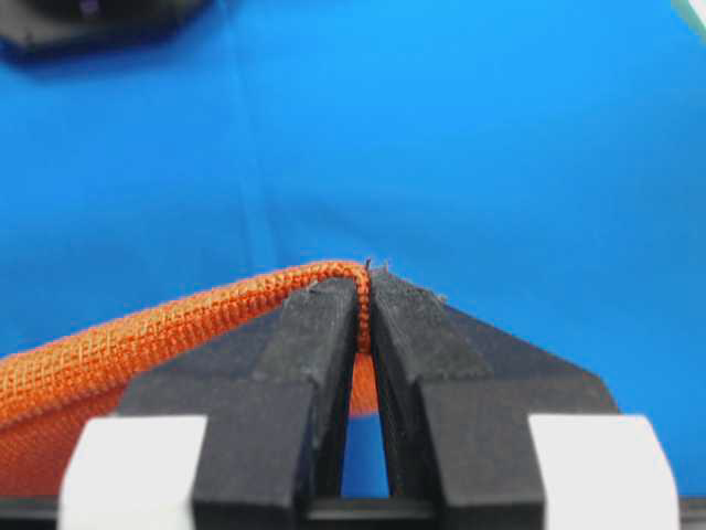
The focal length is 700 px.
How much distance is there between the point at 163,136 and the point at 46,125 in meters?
0.067

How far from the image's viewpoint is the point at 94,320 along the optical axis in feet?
0.996

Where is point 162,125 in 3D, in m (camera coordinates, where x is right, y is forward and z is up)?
(-0.093, 0.368, 0.071)

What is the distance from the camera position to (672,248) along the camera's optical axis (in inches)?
11.87

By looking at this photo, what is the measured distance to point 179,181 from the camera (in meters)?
0.345

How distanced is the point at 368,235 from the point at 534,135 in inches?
3.92

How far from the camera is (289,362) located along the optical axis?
87 mm

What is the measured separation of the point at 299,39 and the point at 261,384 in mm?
348

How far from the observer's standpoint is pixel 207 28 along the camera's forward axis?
409 millimetres

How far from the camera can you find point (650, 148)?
13.12 inches

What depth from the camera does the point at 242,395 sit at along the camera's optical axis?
7.7cm

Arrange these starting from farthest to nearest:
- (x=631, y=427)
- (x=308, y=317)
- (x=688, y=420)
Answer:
1. (x=688, y=420)
2. (x=308, y=317)
3. (x=631, y=427)

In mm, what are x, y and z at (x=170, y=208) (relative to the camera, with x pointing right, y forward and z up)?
(-81, 336, 25)

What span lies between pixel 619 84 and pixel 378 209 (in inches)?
5.72

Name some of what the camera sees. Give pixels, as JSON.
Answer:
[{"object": "hem", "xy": [363, 303]}]

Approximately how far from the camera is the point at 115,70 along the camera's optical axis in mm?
395

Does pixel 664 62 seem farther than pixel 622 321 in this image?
Yes

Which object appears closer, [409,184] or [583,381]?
[583,381]
